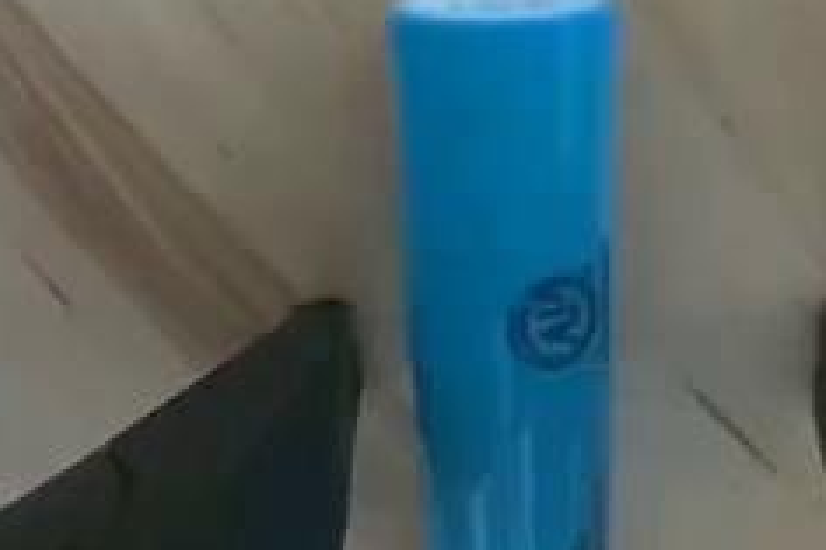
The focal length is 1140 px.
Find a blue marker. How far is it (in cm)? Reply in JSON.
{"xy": [502, 47], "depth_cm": 8.1}
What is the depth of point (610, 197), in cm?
8.9
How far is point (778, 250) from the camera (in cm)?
10.3
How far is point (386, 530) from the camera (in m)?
0.113
